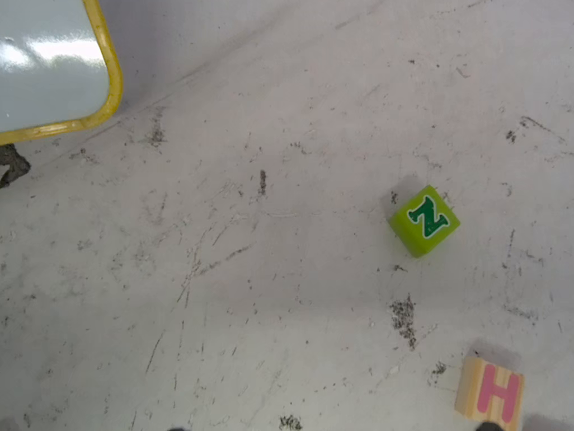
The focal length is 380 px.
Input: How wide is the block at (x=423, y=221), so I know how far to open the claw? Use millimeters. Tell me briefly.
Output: The width across the block at (x=423, y=221) works out to 33 mm.
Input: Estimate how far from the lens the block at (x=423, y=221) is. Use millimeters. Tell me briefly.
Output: The camera sees the block at (x=423, y=221) at a depth of 221 mm.
